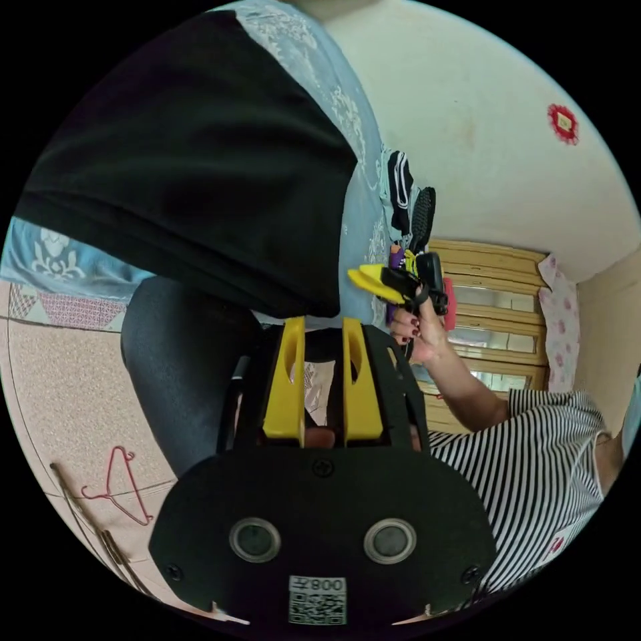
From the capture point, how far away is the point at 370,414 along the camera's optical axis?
6.8cm

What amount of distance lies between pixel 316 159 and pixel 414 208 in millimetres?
1371

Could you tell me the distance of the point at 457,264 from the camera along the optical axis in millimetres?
1868

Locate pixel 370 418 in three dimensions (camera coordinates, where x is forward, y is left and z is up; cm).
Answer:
(6.7, -1.8, -3.5)

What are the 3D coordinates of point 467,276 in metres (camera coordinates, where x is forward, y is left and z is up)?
(1.822, -1.718, 0.617)

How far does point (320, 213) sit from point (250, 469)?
13.63 inches

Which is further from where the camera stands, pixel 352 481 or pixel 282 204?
pixel 282 204

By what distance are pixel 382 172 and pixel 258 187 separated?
1.106m

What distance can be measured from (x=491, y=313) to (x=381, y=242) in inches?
76.14

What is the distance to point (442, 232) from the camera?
1867 millimetres

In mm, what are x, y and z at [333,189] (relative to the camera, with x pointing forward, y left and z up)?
(316, -19, 276)

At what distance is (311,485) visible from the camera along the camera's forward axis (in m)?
0.043

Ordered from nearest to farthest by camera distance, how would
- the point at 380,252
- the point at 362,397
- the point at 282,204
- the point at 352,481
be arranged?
the point at 352,481 → the point at 362,397 → the point at 282,204 → the point at 380,252

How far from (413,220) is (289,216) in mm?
1416

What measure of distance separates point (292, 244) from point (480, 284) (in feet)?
8.112

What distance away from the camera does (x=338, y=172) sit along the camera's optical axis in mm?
320

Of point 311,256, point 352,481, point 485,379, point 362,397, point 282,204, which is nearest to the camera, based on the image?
point 352,481

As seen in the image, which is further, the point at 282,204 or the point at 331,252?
the point at 331,252

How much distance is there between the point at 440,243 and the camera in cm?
197.9

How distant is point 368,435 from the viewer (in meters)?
0.062

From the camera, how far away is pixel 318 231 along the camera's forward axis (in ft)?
0.961

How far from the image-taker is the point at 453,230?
5.738 feet

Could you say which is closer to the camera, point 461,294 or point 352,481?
point 352,481
